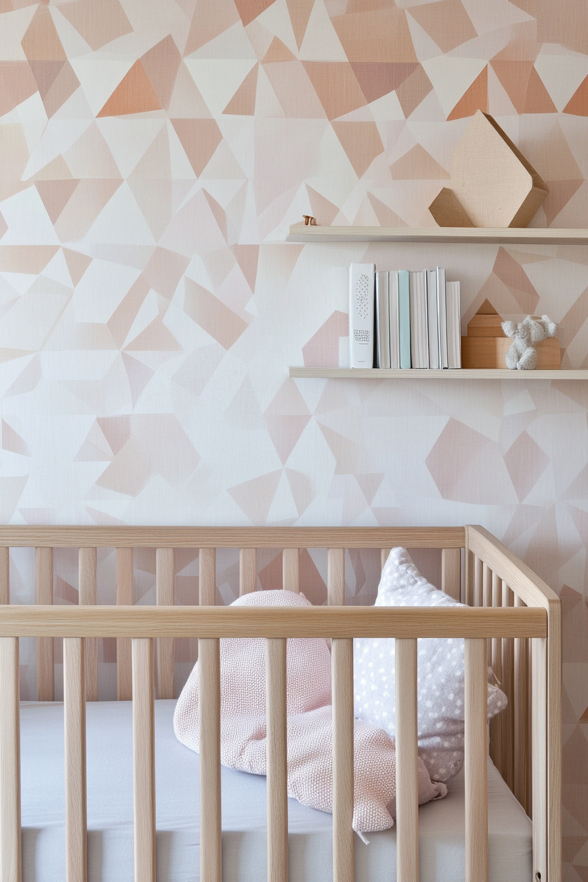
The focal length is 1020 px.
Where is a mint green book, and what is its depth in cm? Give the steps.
Location: (403, 319)
Endpoints: (403, 270), (405, 367)
Span in the image = sqrt((405 - 403)^2 + (367 - 270)^2) = 97 px
Real span ≈ 20.0 cm
Distance from the camera = focal length * real span / span in the image = 1020 * 20.0 / 97 = 210.3 cm
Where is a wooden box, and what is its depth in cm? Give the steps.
Location: (500, 349)
Endpoints: (461, 351), (561, 356)
Span in the image = sqrt((561 - 461)^2 + (356 - 351)^2) = 100 px
Real span ≈ 21.1 cm
Distance from the camera = focal length * real span / span in the image = 1020 * 21.1 / 100 = 215.2 cm
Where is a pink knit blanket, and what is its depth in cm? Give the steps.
Location: (298, 723)
Endpoints: (195, 665), (420, 802)
Span in the image = sqrt((420 - 195)^2 + (802 - 665)^2) = 263 px
Real span ≈ 46.7 cm
Distance from the camera = focal length * real span / span in the image = 1020 * 46.7 / 263 = 181.1 cm
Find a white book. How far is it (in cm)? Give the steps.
Location: (361, 315)
Endpoints: (361, 264), (361, 367)
Span in the image = 367 - 264 = 103 px
Real span ≈ 21.2 cm
Distance from the camera = focal length * real span / span in the image = 1020 * 21.2 / 103 = 209.9 cm
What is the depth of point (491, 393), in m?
2.23
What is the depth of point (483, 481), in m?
2.24
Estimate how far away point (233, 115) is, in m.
2.18
